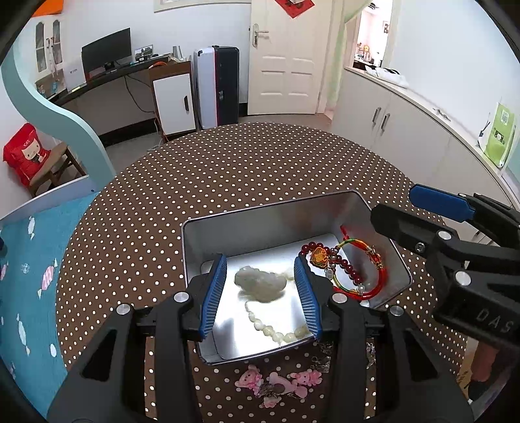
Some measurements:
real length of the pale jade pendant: 4 cm
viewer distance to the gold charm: 18 cm
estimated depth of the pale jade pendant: 16 cm
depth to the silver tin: 16 cm
